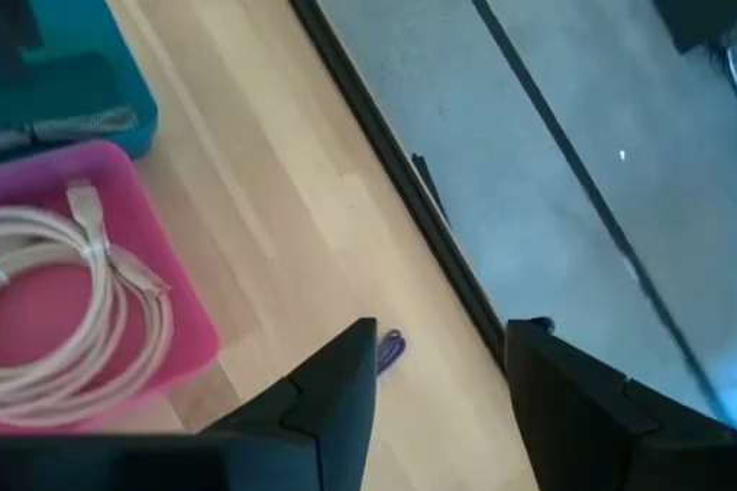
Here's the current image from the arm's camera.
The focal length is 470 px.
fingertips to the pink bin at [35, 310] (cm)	38.3
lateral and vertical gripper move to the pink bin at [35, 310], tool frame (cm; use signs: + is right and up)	(-29.2, -10.7)
